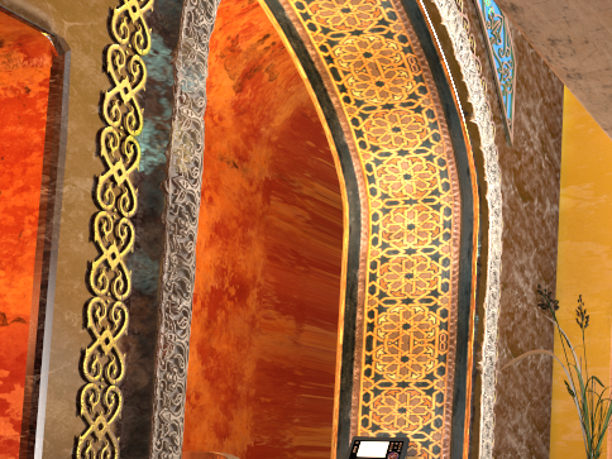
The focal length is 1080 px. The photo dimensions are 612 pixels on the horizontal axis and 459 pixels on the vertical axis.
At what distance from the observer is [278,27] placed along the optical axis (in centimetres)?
794

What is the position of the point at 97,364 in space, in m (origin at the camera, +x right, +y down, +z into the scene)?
(-0.81, 0.55, 4.42)

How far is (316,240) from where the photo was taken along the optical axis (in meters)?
12.5

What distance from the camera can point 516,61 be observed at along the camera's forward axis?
903cm

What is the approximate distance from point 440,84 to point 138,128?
3.57 meters

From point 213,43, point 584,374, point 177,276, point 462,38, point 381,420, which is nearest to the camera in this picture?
point 177,276

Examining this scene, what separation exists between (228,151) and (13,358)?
6.94 metres

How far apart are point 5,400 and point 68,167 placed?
914mm

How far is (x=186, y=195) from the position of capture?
15.9 ft

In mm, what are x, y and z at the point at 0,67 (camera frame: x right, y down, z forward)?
(-1181, -610, 4524)

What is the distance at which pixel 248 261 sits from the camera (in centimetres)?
1124

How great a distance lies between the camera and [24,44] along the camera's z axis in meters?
4.43

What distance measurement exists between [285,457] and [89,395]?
24.6 ft

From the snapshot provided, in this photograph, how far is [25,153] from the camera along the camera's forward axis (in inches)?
172

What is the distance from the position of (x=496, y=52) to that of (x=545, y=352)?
6.19 meters

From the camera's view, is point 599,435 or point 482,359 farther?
point 482,359

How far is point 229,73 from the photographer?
1070 cm

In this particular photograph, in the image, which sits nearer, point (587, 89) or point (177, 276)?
point (587, 89)

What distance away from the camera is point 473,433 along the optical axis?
7.87 meters

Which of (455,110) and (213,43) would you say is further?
(213,43)

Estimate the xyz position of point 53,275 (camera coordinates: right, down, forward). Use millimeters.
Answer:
(-939, 183, 4249)

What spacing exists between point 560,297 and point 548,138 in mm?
1456

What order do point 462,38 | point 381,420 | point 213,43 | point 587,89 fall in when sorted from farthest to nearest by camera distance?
point 213,43 → point 381,420 → point 462,38 → point 587,89
